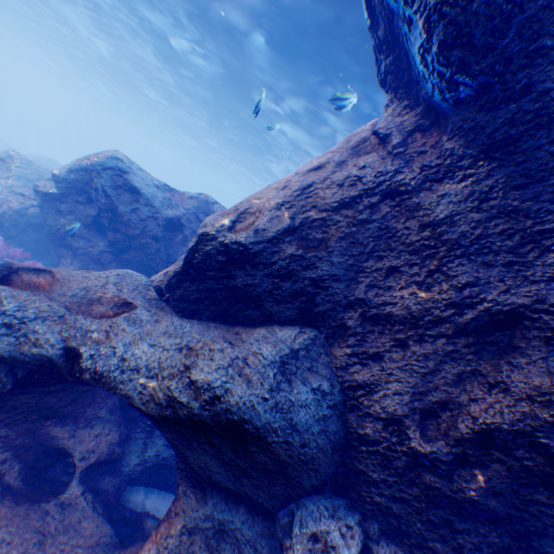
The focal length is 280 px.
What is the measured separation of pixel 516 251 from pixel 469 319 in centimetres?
87

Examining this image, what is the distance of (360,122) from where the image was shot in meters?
13.7

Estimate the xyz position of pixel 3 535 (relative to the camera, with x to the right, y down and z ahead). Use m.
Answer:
(-3.25, 3.08, 3.30)

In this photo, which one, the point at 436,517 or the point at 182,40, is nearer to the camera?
the point at 436,517

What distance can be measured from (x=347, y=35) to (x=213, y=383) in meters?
11.9

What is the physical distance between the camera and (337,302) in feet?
12.5

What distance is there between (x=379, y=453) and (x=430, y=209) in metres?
2.97

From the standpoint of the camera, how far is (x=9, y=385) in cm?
332

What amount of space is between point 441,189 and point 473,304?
4.68ft

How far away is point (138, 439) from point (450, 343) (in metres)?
5.21

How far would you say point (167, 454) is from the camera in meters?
4.91

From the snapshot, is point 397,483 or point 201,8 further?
point 201,8

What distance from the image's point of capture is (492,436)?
8.65 ft

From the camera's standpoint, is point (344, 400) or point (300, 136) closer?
point (344, 400)

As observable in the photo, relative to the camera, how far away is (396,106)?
414 cm

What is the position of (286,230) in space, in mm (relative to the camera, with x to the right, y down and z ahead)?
(138, -641, 3834)

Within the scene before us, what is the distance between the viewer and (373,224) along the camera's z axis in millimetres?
3805

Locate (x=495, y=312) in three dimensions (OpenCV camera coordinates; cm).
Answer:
(229, 37, 290)

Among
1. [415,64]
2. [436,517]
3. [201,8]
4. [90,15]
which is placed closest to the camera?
[436,517]

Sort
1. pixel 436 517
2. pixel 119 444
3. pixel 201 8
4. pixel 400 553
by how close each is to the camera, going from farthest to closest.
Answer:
pixel 201 8
pixel 119 444
pixel 400 553
pixel 436 517

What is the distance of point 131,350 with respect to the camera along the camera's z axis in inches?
133

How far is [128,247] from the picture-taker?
761 cm

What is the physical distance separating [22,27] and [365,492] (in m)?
47.9
